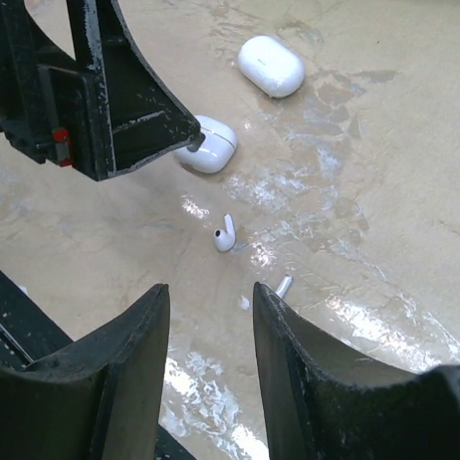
- To pick up the white pebble-shaped charging case @ x=266, y=62, how wide is it across?
1: 39 mm
2: 65 mm
- 1
- Give me the depth of the white pebble-shaped charging case @ x=266, y=62.
1: 185 mm
2: 104 mm
3: 332 mm
- 3
